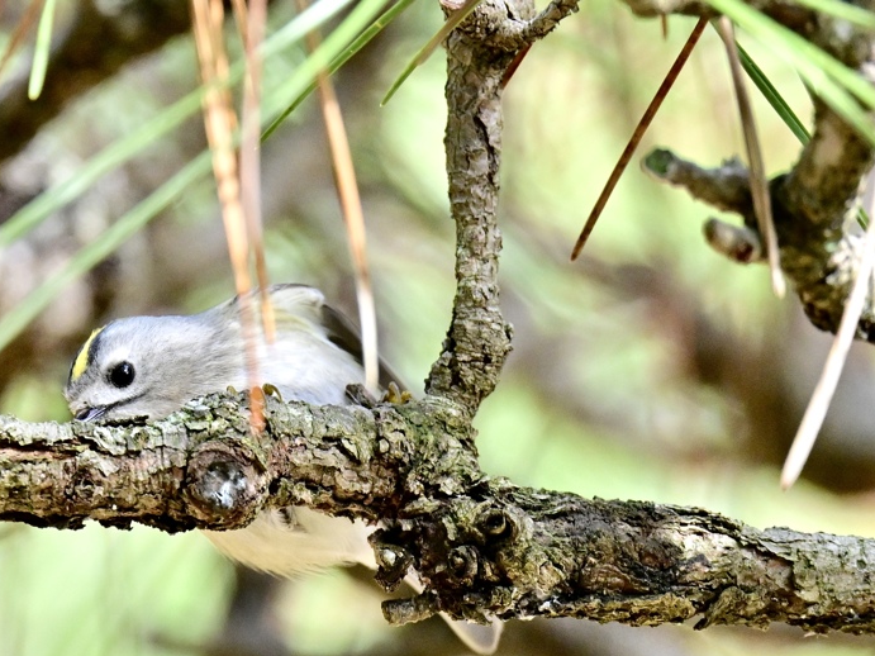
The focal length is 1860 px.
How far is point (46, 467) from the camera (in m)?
0.297
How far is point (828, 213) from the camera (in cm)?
28.3
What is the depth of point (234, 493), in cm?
30.1
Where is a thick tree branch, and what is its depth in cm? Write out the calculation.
Location: (474, 220)
Edge pixels: (470, 22), (470, 416)
Size in pixels = 416 - 22 = 394 px
Physical size: about 7.2 cm
Distance = focal length * physical size / size in pixels = 1860 * 7.2 / 394 = 34.0 cm
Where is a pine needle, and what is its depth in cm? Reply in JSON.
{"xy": [841, 336], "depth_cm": 27.3}
